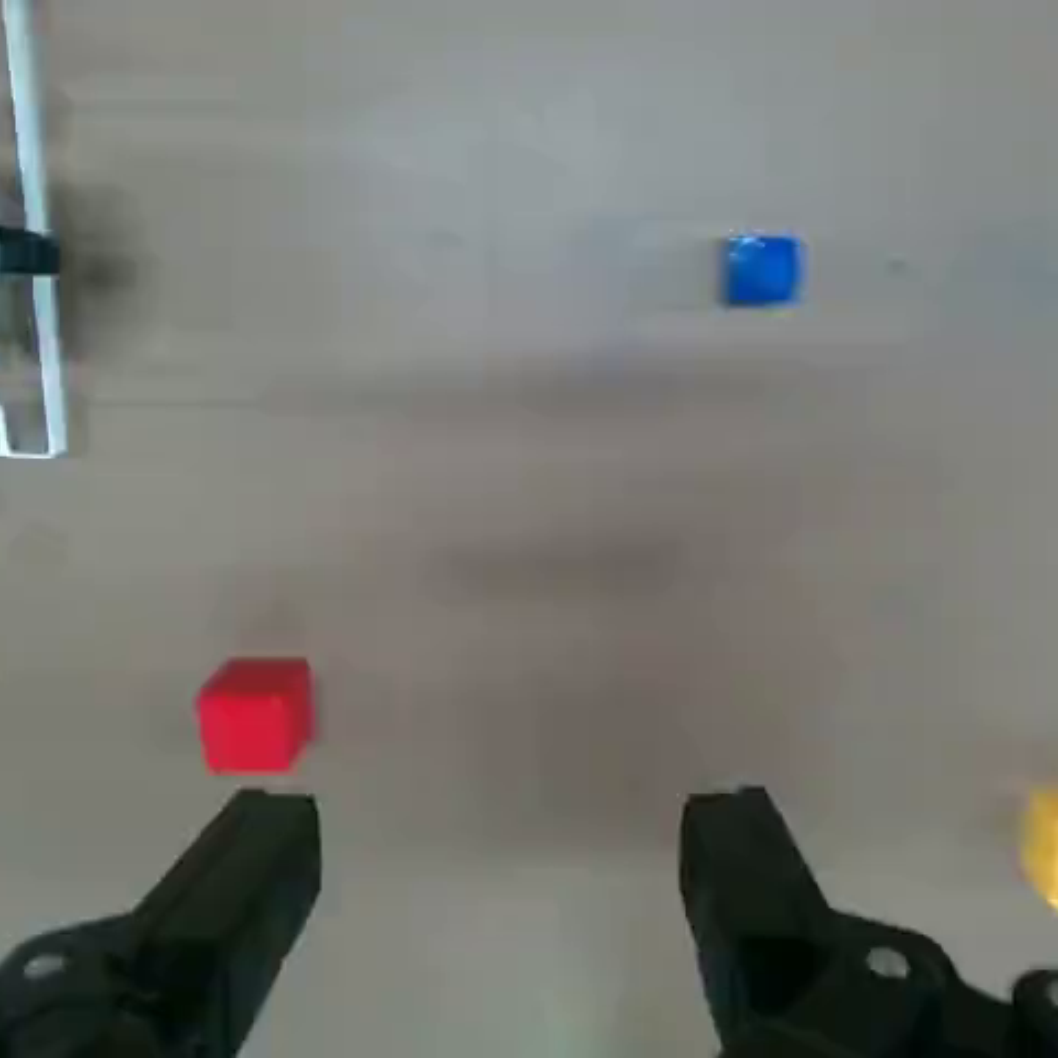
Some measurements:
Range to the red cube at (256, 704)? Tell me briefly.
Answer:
Estimated at 46.6 cm.
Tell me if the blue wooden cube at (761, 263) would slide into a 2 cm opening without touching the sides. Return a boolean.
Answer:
False
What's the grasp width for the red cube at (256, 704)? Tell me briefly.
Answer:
Something like 6.3 cm.
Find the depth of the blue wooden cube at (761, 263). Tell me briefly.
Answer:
I'd say 41.3 cm.
